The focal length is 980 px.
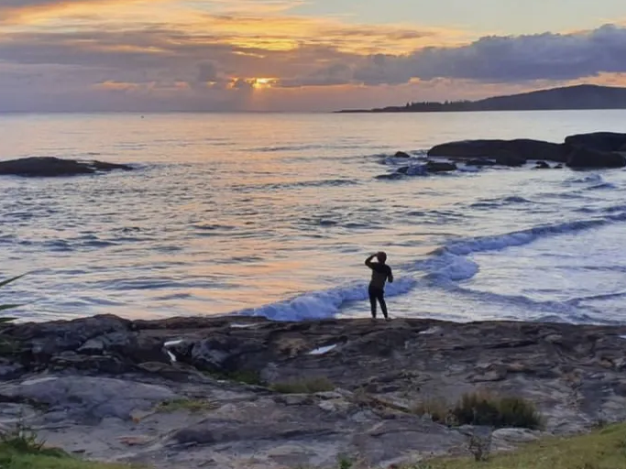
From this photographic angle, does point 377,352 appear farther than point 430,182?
No

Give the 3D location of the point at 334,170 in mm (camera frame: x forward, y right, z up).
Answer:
(70982, 1525, 4590)

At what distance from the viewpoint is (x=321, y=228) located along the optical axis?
125 ft

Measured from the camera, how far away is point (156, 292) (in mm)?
24888

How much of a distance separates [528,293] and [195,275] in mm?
9262

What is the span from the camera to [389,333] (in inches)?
645

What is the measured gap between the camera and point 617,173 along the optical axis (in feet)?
210

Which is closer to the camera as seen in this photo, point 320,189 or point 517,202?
point 517,202

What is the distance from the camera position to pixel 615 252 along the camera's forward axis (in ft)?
98.1

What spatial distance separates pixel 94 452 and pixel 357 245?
22809mm

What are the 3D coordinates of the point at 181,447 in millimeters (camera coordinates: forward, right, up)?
(10530, -1383, -2256)

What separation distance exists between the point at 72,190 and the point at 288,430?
4383cm

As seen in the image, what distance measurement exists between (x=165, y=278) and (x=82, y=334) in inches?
436

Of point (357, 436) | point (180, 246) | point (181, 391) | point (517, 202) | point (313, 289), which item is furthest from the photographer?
point (517, 202)

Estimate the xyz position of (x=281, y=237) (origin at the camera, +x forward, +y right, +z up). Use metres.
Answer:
(35.61, -1.12, -0.12)

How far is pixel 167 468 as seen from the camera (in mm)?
9741

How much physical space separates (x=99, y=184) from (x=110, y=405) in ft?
152

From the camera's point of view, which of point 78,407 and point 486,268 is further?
point 486,268

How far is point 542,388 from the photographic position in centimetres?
1353

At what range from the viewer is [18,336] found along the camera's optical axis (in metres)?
15.7

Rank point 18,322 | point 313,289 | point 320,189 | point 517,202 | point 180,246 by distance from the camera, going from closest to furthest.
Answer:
point 18,322
point 313,289
point 180,246
point 517,202
point 320,189

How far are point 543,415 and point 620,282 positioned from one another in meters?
13.3

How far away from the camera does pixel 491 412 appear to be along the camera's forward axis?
38.3 feet
